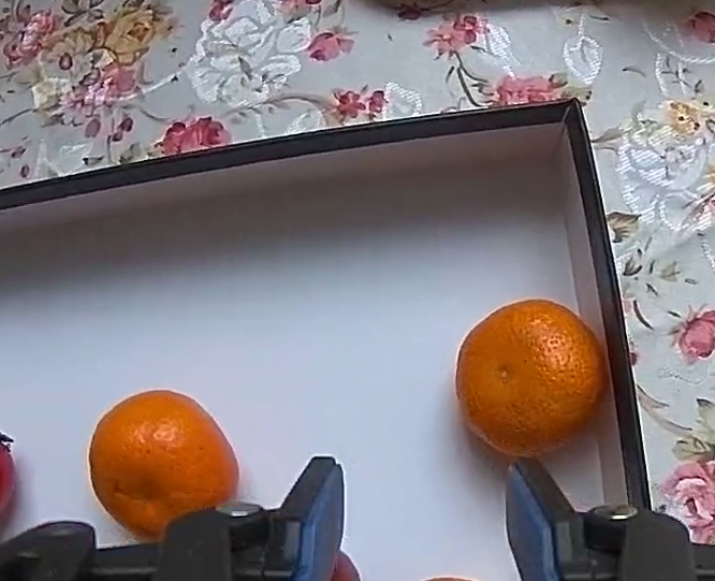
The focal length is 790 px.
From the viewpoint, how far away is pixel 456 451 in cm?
22.1

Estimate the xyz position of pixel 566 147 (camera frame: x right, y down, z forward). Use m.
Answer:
(0.054, -0.037, 0.202)

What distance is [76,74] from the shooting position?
26.9cm

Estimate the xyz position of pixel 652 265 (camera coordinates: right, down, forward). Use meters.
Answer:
(0.087, -0.007, 0.227)

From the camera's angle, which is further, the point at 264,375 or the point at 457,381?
the point at 264,375

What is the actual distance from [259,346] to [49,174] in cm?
10.0

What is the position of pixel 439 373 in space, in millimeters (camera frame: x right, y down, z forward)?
(23, 23, 225)

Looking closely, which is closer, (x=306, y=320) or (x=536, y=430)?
(x=536, y=430)

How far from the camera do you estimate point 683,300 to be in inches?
8.79

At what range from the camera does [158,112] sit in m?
0.259

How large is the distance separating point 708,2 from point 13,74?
25.0 centimetres

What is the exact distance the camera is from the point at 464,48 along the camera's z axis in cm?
24.8

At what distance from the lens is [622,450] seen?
0.186m

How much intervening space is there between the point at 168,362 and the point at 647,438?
143 millimetres

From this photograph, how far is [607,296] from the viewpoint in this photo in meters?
0.190

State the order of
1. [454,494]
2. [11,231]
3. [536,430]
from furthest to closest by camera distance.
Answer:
[11,231], [454,494], [536,430]

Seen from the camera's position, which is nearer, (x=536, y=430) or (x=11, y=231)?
(x=536, y=430)

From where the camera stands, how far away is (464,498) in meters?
0.219

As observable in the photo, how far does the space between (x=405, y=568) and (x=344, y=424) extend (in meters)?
0.045

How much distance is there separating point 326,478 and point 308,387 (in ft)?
0.340

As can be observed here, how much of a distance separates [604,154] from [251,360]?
123 millimetres

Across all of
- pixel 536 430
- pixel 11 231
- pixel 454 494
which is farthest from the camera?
pixel 11 231

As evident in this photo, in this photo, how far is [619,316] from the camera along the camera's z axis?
0.609 ft
